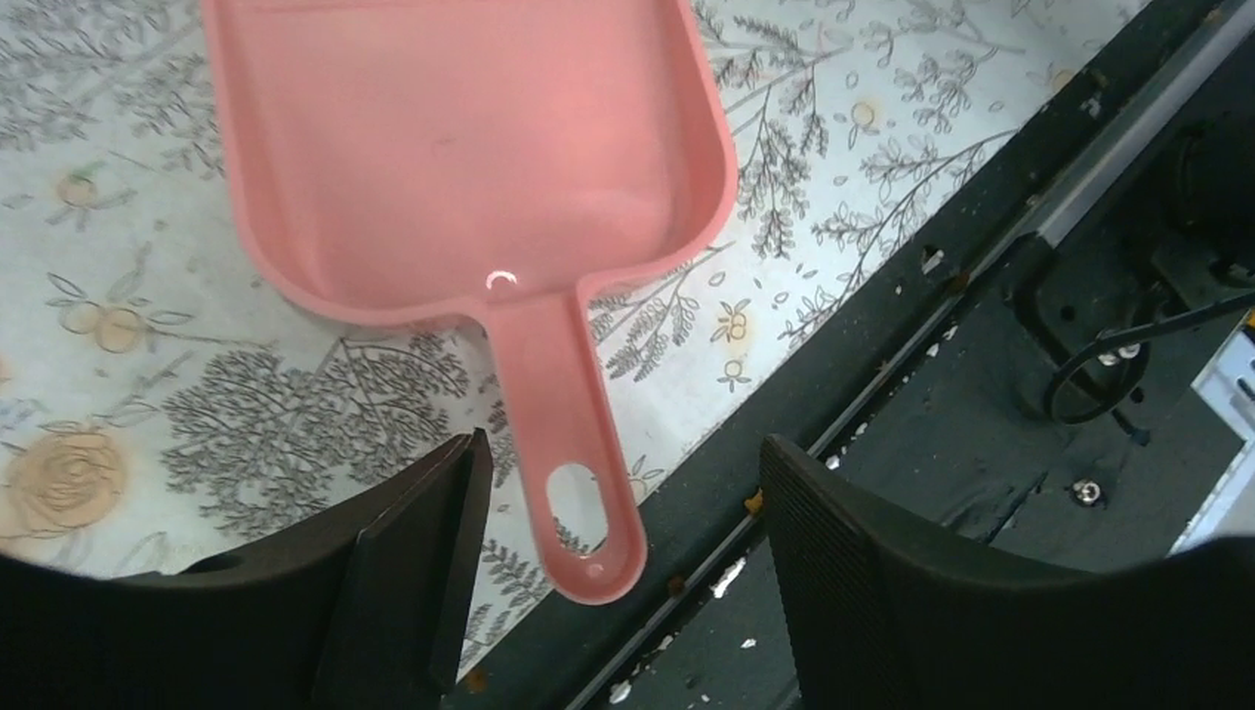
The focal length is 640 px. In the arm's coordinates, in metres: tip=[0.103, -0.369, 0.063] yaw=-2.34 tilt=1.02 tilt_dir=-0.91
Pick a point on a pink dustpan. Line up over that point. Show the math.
Pink dustpan: at (481, 161)
Spot straight below the gripper: (608, 442)
Error right in the picture ≈ -0.035 m
Error up in the picture ≈ 0.090 m
Picture right, in the arm's axes = (cos(yaw), sin(yaw)) = (cos(-2.34), sin(-2.34)) = (-0.696, -0.718)
Picture up, in the arm's axes = (-sin(yaw), cos(yaw)) = (0.718, -0.696)
Move = error right · picture right + error up · picture up = -0.035 · (-0.696, -0.718) + 0.090 · (0.718, -0.696) = (0.089, -0.038) m
Goal = tip + move = (0.103, -0.369) + (0.089, -0.038) = (0.192, -0.407) m
Length of the move = √(0.089² + (-0.038)²) = 0.097 m
Already lined up (within 0.02 m)? 0.097 ≥ 0.02, so no
